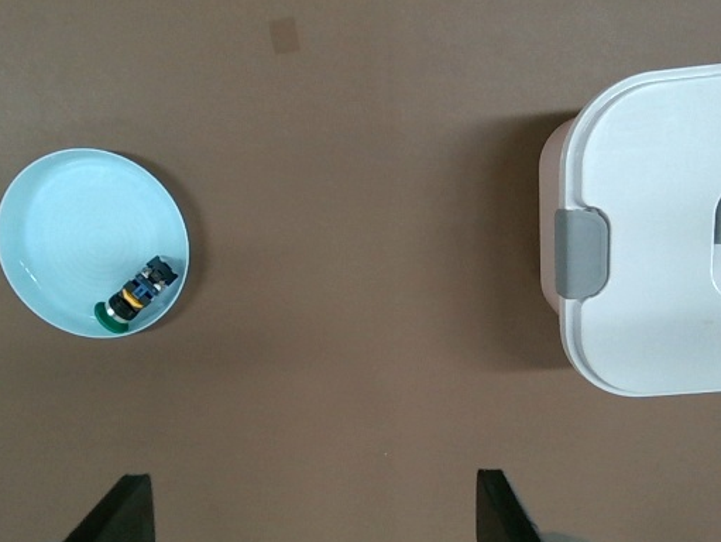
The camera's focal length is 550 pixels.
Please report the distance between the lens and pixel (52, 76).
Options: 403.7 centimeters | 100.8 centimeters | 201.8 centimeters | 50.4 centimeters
50.4 centimeters
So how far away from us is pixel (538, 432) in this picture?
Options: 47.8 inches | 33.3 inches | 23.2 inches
23.2 inches
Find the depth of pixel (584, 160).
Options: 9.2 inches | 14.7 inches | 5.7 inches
14.7 inches
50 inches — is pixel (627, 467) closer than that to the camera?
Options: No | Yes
Yes
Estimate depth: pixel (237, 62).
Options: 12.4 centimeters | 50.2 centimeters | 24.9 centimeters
50.2 centimeters
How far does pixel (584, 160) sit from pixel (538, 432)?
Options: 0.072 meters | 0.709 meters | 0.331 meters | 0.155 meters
0.331 meters
